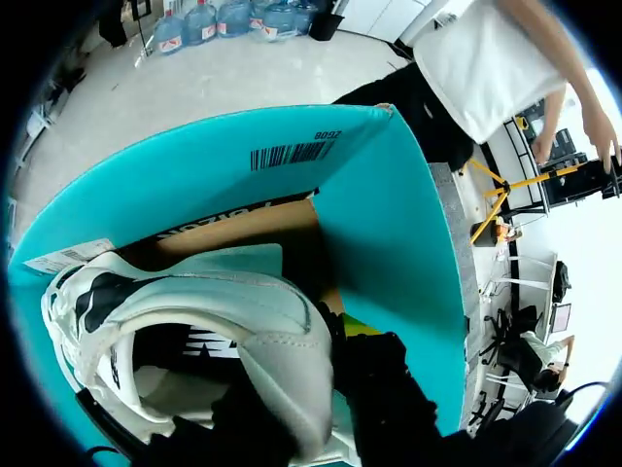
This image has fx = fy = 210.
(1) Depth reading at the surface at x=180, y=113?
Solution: about 32.6 in
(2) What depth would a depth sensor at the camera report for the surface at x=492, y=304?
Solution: about 60.1 in
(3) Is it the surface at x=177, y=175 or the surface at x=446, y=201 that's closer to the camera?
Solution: the surface at x=177, y=175
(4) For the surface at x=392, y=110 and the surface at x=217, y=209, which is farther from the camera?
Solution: the surface at x=217, y=209
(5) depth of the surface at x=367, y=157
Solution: about 4.2 in
